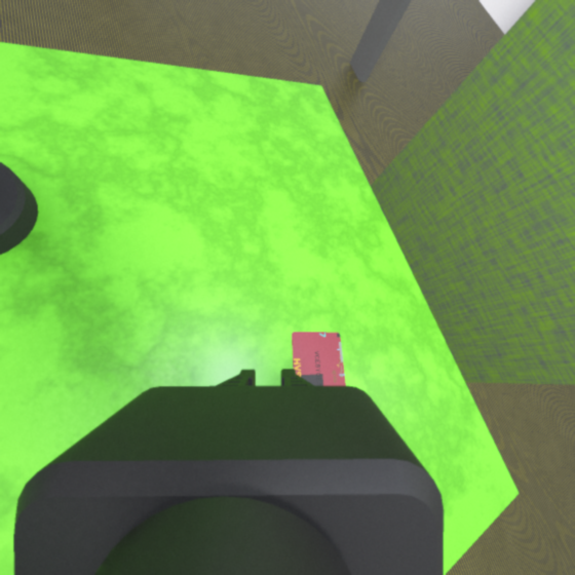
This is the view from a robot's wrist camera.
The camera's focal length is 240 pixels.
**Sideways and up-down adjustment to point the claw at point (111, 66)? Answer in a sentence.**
Along its own axes, the gripper should go toward point (111, 66) by 18.5cm left and 30.5cm up.

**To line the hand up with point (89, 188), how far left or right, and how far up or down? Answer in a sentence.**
Depth aside, aligning with point (89, 188) needs a move of 16.8cm left and 14.6cm up.

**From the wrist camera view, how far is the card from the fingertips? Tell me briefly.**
The card lies roughly 9.7cm from the fingertips.

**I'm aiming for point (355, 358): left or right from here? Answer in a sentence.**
The side of the gripper that point (355, 358) is on is the right.

